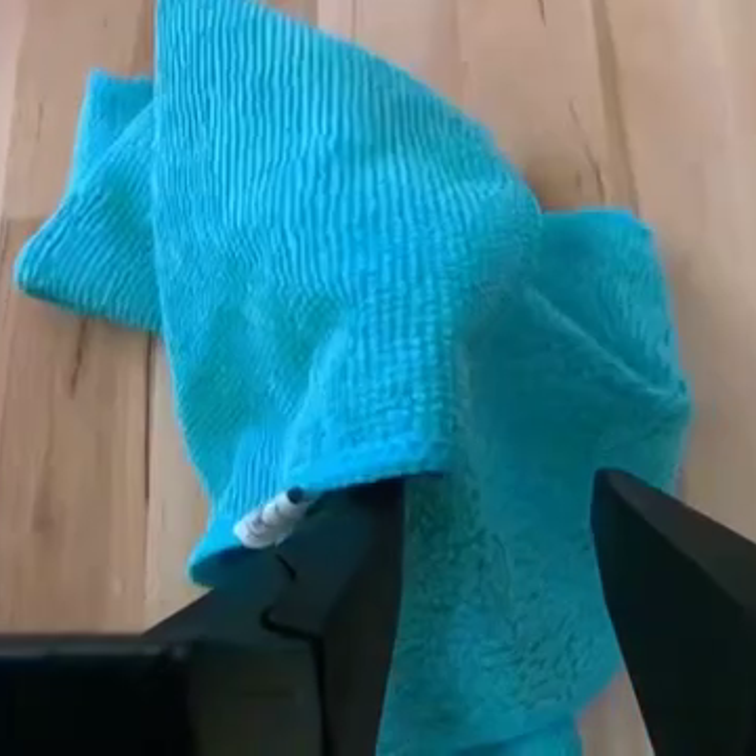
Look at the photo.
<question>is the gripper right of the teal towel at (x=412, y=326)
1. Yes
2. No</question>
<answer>1</answer>
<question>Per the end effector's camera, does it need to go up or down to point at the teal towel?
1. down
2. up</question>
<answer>2</answer>
